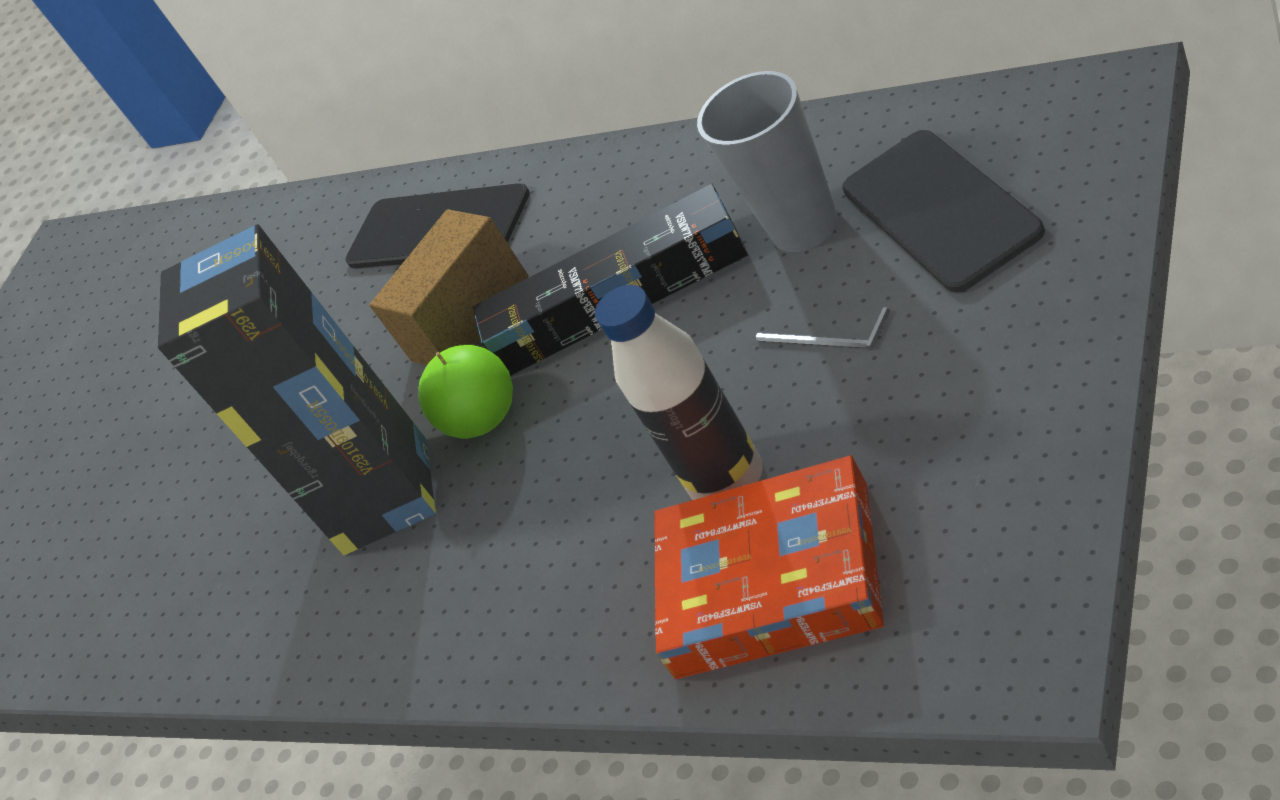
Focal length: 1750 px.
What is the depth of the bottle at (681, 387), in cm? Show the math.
True size ~ 4.7 cm
Edges: (637, 414), (709, 370)
Apparent size = sqrt((709 - 637)**2 + (414 - 370)**2) = 84 px
Distance = focal length * true size / apparent size = 1750 * 4.7 / 84 = 97.9 cm
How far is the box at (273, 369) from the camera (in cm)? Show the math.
True size ~ 21.9 cm
Edges: (187, 259), (398, 529)
Apparent size = sqrt((398 - 187)**2 + (529 - 259)**2) = 343 px
Distance = focal length * true size / apparent size = 1750 * 21.9 / 343 = 111.7 cm
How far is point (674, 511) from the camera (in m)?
1.00
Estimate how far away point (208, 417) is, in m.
1.30
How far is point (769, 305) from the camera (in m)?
1.12
